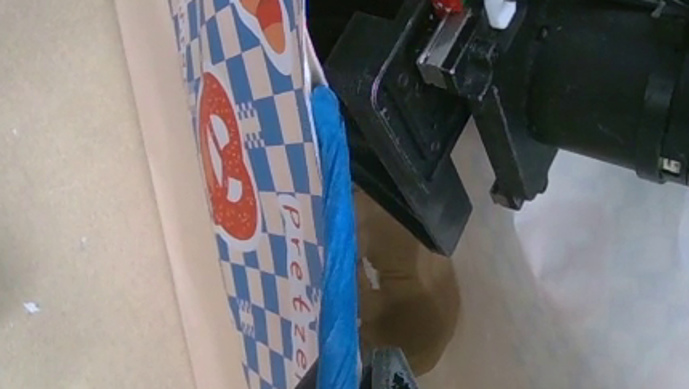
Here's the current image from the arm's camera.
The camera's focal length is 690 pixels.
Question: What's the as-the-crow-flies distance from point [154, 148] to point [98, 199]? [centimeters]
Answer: 3.7

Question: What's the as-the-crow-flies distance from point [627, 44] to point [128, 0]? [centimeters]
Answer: 25.9

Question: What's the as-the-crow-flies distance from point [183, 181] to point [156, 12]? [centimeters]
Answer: 8.5

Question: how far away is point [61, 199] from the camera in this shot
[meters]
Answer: 0.337

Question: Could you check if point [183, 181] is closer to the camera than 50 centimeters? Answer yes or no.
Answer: Yes

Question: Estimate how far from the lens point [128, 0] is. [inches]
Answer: 13.8

